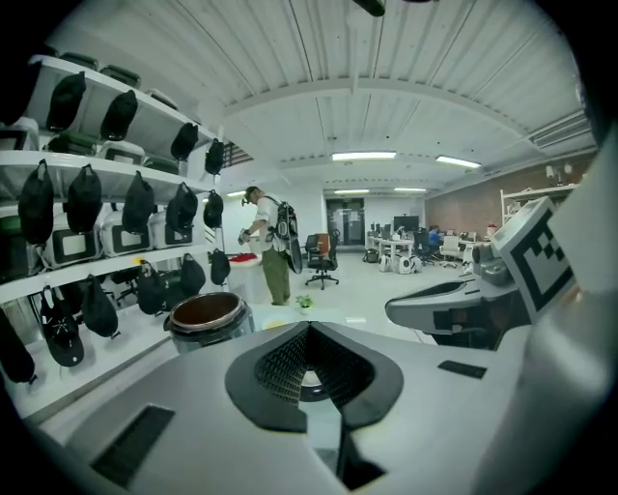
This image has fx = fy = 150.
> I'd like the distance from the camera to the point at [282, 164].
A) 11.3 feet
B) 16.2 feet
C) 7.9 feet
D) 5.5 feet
A
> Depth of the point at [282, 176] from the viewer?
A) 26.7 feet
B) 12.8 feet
B
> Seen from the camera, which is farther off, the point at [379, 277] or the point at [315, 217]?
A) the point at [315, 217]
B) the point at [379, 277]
A
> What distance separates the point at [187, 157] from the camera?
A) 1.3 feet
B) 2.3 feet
B
